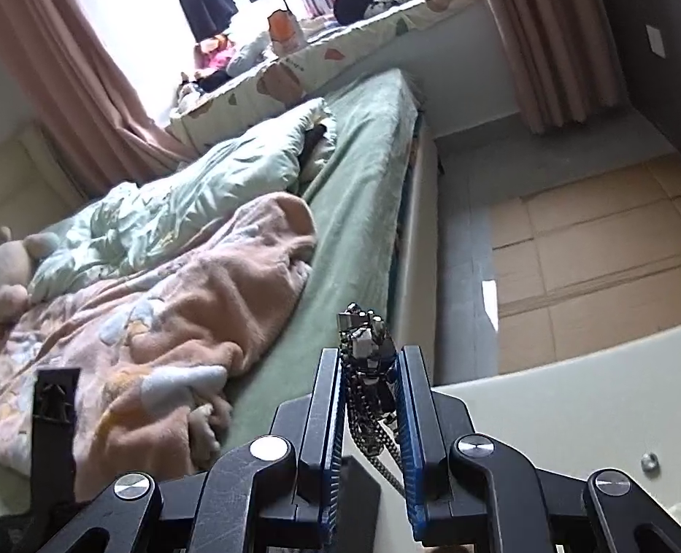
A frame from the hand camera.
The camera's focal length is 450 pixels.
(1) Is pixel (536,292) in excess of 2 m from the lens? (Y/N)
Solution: N
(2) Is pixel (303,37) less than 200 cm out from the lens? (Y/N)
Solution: Y
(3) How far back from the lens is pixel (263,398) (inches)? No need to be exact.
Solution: Approximately 20 in.
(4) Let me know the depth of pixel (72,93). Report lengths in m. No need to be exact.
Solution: Roughly 1.77 m from the viewpoint.
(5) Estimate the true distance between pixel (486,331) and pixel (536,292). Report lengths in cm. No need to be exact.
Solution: About 16 cm apart.
